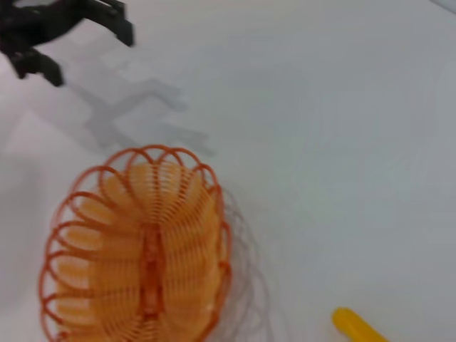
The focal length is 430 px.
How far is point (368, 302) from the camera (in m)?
0.279
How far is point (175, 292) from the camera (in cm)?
29.9
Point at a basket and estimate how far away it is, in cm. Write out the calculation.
Pixel: (137, 270)
Edge pixels: (47, 243), (230, 243)
Apparent size = 230 - 47 = 183 px
Real size ≈ 14.8 cm
Distance = focal length * real size / apparent size = 430 * 14.8 / 183 = 34.8 cm
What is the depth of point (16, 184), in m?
0.412
